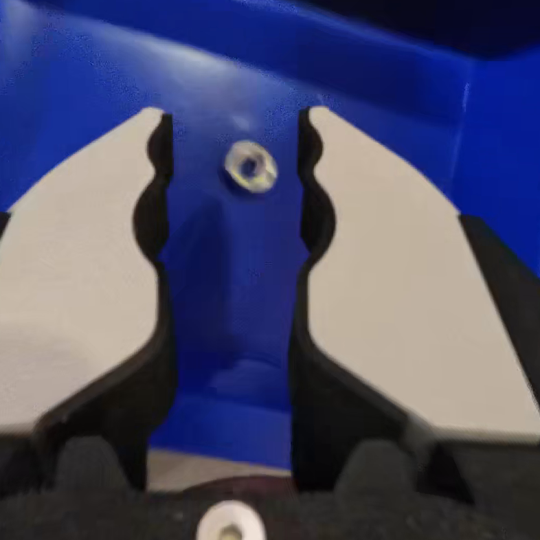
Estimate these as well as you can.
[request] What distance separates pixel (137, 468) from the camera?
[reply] 0.19 m.
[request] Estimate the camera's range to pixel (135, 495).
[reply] 0.06 m.
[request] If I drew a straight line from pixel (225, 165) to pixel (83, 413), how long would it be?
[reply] 0.14 m.
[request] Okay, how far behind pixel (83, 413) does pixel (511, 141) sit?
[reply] 0.14 m.
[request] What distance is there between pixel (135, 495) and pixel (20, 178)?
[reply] 0.15 m.
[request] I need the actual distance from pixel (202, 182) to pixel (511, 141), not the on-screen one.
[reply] 0.11 m.
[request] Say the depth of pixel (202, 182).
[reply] 0.20 m.
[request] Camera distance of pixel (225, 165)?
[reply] 0.20 m.
